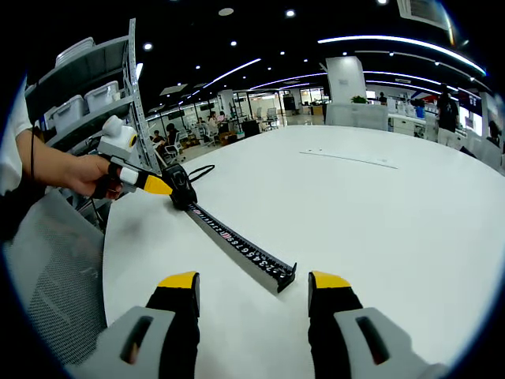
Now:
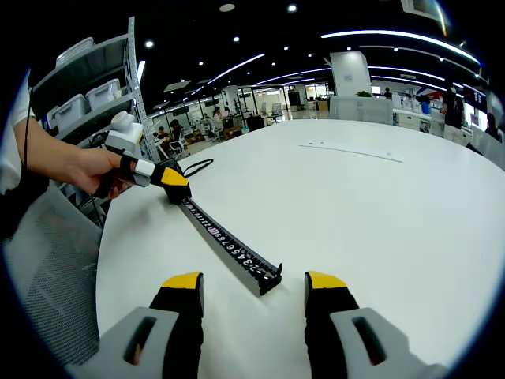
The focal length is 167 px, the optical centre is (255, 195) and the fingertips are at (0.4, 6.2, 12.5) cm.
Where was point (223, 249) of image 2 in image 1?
[238, 253]
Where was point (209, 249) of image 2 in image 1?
[222, 253]
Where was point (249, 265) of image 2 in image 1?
[265, 266]
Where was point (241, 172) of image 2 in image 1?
[245, 178]
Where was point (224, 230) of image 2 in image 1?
[236, 234]
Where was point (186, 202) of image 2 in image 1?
[193, 207]
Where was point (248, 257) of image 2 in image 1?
[263, 259]
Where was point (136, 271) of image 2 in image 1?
[145, 276]
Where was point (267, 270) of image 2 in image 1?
[283, 270]
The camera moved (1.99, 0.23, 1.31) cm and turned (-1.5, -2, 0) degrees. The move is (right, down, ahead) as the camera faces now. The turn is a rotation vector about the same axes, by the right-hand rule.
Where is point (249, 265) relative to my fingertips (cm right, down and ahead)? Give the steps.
In image 1: (265, 266)
Lens distortion: small
Corrected for the turn = (265, 266) rotated by (1.5, 2, 0) degrees = (271, 261)
Disparity in x = 271 − 249 = 22 px
Pixels from centre = 271 − 255 = 16 px
Depth = (focal length × move right − pixels from centre × move ahead) / disparity = (167 × 1.99 − 16 × 1.31) / 22 = (332.33 − 20.96) / 22 = 311.37 / 22 = 14.2 cm
Right of the camera ≈ -0.5 cm
Down from the camera ≈ 6.3 cm
From the fingertips = (right, down, depth) − fingertips = (-0.5, 6.3, 14.2) − (0.4, 6.2, 12.5) = (-0.9, 0.1, 1.7) cm
Between the fingers? no
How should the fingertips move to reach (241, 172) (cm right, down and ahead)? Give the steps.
In image 1: (245, 178)
Lens distortion: too large to triangulate
Depth by eye ≈ 36.7 cm
Right of the camera = (x − centre x) × depth / focal length = (241 − 255) × 36.7 / 167 = -3.1 cm
Down from the camera = (y − centre y) × depth / focal length = (172 − 195) × 36.7 / 167 = -5.1 cm
From the fingertips = (right, down, depth) − fingertips = (-3.1, -5.1, 36.7) − (0.4, 6.2, 12.5) = (-3.5, -11.3, 24.2) cm
Between the fingers? no
